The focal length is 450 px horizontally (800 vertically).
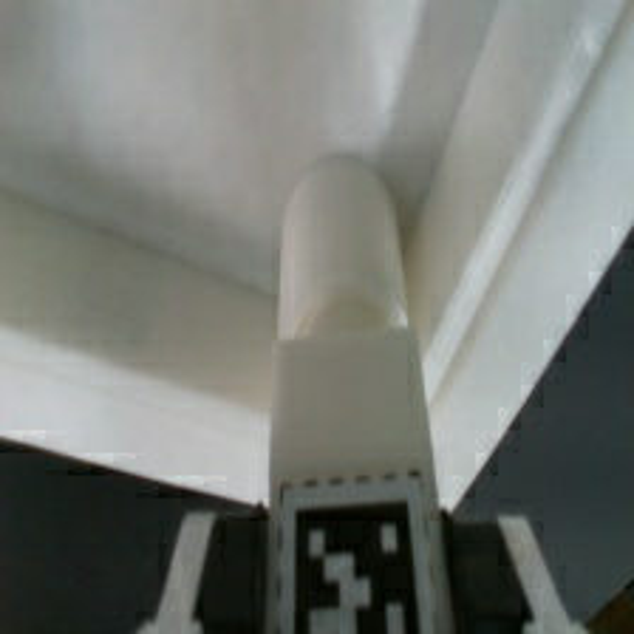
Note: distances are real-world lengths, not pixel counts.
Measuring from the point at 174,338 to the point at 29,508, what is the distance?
4.66 inches

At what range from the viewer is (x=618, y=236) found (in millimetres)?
93

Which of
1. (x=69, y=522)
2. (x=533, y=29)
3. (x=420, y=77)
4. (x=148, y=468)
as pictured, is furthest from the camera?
(x=69, y=522)

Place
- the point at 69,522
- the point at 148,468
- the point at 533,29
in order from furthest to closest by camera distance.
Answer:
the point at 69,522 → the point at 148,468 → the point at 533,29

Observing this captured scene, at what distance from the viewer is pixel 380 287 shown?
0.103 m

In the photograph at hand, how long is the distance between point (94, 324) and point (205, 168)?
0.036 meters

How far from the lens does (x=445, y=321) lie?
10.6 centimetres

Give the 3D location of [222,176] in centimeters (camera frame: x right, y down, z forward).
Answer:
(-2.7, -2.0, 12.0)

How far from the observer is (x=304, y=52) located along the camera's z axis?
4.14 inches

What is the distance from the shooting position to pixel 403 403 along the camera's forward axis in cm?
7.5

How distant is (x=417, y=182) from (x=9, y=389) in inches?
4.36

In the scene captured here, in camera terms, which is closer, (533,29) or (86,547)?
(533,29)

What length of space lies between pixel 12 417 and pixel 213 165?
6.6cm

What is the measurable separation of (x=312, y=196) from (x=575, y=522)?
0.166 m

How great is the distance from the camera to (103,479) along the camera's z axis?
184mm

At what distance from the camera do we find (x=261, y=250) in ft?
0.428

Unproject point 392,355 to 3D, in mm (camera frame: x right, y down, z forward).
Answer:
(12, 4, 78)

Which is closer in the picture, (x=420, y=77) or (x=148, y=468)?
(x=420, y=77)

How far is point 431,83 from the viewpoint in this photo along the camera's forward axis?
0.357 ft

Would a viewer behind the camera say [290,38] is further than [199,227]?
No

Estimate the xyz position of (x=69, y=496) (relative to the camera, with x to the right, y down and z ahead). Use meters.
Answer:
(-0.106, 0.044, 0.188)

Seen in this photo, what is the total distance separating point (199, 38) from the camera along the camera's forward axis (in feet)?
0.339

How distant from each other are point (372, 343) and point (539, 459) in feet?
0.443
